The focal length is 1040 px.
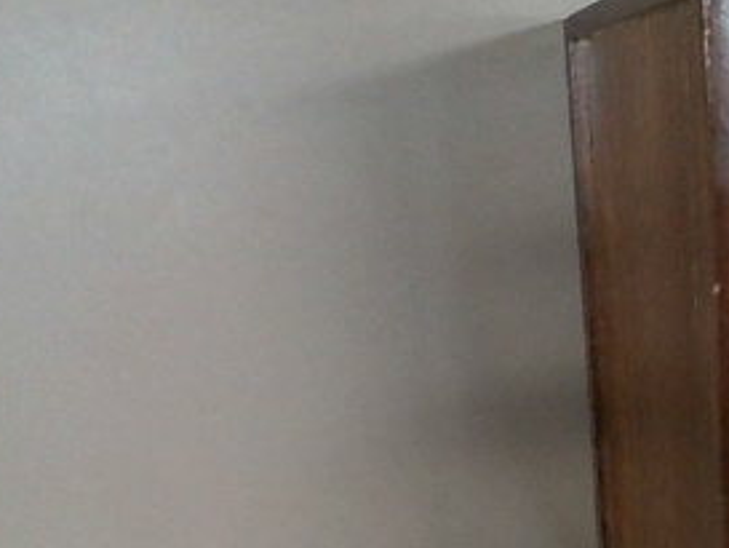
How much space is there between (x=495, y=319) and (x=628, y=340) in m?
0.102

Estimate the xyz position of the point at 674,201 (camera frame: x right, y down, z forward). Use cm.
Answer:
(12.0, -2.7, 41.6)

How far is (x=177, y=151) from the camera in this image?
1.885 ft

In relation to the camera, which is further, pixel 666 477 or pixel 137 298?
pixel 137 298

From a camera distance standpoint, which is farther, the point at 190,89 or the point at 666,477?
the point at 190,89

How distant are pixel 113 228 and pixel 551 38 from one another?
25.9cm

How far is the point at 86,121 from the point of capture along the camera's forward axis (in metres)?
0.571

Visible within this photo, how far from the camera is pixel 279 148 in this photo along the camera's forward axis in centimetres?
57.6

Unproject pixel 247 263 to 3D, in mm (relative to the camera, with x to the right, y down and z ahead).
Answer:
(-66, -5, 583)

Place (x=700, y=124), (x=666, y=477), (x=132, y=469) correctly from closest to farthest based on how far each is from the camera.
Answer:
(x=700, y=124) → (x=666, y=477) → (x=132, y=469)

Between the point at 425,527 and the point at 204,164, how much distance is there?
9.69 inches

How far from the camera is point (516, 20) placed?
0.571 metres

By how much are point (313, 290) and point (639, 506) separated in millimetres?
210

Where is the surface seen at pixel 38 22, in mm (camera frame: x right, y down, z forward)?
(-176, -134, 564)

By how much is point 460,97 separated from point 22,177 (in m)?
0.244

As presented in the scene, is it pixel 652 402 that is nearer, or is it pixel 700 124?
pixel 700 124

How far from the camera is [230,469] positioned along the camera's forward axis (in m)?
0.598

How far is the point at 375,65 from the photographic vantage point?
57.2 centimetres

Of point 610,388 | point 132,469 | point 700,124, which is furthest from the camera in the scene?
point 132,469

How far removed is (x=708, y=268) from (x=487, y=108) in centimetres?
22.0

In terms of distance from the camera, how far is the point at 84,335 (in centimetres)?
58.5

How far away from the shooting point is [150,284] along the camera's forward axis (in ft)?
1.913

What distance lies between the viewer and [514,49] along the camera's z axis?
0.573 metres
